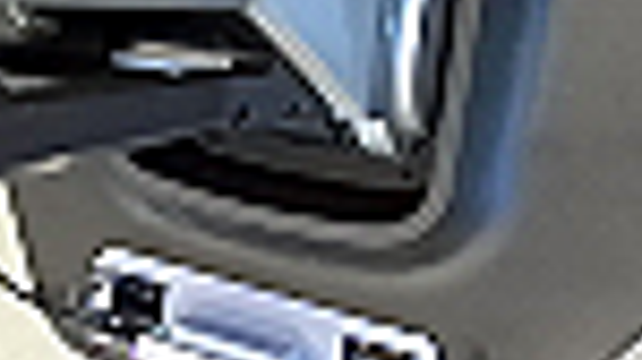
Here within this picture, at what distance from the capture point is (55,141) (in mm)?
200

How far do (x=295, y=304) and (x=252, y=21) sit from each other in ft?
0.69

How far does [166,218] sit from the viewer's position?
1.556ft

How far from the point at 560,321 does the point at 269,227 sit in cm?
15.3

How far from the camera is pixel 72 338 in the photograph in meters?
0.52

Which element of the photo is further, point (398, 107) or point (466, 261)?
point (466, 261)

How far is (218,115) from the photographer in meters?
0.26

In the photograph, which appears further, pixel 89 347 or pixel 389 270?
pixel 89 347

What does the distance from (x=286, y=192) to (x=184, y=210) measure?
0.07m

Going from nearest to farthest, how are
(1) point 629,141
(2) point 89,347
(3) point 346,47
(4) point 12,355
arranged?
(3) point 346,47
(1) point 629,141
(2) point 89,347
(4) point 12,355

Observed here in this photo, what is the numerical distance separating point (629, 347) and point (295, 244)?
0.18 metres

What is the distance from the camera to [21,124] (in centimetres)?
18.8

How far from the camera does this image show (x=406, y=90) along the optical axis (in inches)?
12.69

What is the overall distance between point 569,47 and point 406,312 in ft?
0.51

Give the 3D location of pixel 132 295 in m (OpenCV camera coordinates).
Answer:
(-0.116, 0.071, 0.485)

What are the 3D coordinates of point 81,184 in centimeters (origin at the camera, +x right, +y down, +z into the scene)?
(-15.4, 0.2, 50.2)

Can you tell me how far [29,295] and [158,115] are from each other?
0.34m

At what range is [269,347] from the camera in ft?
1.42

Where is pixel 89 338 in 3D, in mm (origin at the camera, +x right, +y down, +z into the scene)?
(-149, 102, 513)

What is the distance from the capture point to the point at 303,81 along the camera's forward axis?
11.51 inches

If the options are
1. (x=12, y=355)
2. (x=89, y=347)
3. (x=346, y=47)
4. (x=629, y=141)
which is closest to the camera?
(x=346, y=47)

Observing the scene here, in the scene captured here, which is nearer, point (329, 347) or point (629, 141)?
point (629, 141)

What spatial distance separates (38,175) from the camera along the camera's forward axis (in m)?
0.52
